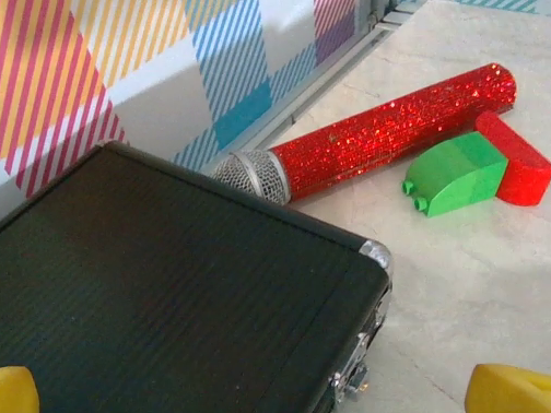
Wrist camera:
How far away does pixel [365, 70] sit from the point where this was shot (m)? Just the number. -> 0.412
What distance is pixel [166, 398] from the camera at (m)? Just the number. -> 0.152
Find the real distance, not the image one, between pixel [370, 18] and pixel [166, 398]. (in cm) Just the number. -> 52.0
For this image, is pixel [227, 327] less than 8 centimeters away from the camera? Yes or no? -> no
